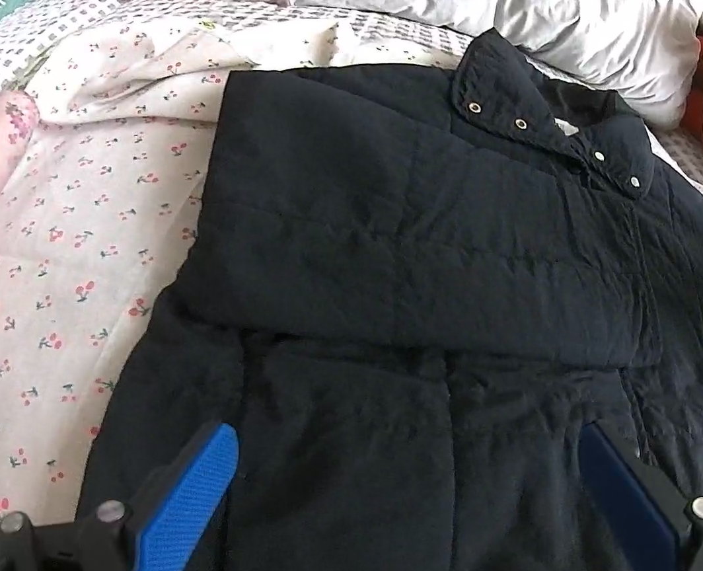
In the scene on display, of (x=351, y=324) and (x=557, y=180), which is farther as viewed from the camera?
(x=557, y=180)

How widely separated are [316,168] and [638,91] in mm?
679

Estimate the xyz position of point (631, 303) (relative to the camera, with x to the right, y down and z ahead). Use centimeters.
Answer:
(22.5, 1.1, 27.2)

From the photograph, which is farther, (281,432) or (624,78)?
(624,78)

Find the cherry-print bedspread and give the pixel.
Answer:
(26, 304)

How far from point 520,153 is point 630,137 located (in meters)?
0.165

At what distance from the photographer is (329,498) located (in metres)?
0.168

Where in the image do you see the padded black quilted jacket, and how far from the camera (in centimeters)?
[423,304], 23.0 centimeters

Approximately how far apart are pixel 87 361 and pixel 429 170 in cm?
25.4

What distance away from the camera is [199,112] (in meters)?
0.323

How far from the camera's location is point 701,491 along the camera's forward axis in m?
0.181

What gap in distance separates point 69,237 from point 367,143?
0.227 metres

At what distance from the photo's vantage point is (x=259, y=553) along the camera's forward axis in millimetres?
147

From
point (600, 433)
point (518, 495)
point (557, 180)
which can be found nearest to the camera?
point (600, 433)

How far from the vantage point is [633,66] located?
0.520 metres

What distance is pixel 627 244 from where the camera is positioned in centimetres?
30.5

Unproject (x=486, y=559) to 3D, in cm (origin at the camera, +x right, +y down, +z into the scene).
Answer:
(6.2, 13.4, 15.8)

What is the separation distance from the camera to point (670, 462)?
0.199m

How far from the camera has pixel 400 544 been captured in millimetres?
159
